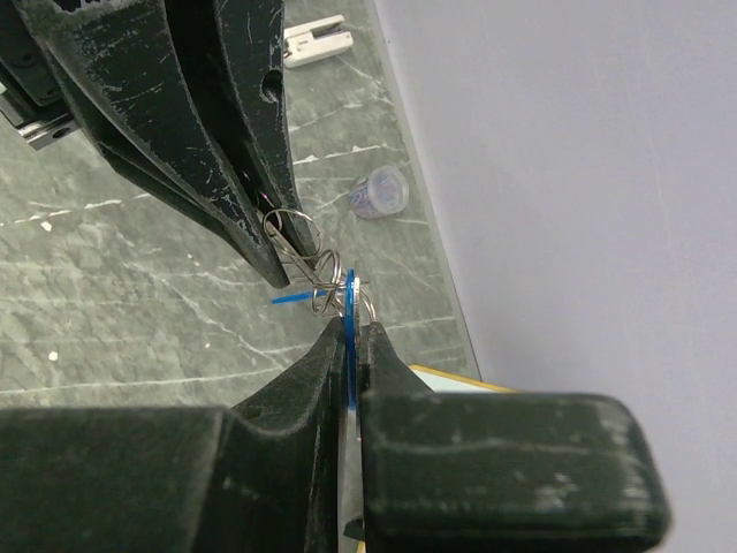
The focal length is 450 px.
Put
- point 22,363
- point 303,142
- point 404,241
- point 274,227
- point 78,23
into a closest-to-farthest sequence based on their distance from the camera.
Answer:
point 78,23
point 274,227
point 22,363
point 303,142
point 404,241

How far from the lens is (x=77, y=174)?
0.406 m

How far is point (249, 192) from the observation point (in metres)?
0.145

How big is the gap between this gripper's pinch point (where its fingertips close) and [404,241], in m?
0.501

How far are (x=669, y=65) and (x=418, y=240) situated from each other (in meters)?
0.354

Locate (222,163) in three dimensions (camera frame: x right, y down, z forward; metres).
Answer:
(-0.044, -0.032, 0.130)

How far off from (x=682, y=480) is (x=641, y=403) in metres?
0.099

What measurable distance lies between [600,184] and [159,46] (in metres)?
0.511

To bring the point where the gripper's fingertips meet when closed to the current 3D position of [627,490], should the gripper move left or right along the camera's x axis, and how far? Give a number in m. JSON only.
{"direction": "right", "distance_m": 0.020}

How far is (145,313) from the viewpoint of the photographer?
1.418ft

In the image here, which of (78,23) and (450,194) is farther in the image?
(450,194)

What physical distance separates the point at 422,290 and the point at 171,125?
563 mm

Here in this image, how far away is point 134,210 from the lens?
1.420 feet

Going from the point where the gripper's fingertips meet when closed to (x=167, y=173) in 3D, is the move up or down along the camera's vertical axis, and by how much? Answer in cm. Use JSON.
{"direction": "up", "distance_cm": 4.3}

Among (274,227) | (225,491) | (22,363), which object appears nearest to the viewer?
(225,491)

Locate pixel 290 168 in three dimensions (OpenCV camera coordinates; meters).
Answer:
(-0.028, -0.034, 0.149)

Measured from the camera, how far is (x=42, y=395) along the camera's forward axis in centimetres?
37.9

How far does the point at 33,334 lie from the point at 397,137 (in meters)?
0.487

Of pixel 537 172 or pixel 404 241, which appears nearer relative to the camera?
pixel 537 172

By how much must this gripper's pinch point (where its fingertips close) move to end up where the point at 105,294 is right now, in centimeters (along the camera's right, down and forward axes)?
(-24.7, 0.3, 26.3)

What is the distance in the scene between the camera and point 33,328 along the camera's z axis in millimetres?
378

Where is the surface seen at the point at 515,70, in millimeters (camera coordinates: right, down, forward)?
(165, -241, 537)

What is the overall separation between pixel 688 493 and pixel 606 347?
0.633 ft

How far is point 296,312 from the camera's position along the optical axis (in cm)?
53.1

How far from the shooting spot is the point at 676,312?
487 mm

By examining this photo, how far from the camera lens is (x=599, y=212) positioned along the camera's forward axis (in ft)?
1.696

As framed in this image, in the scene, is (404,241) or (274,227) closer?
(274,227)
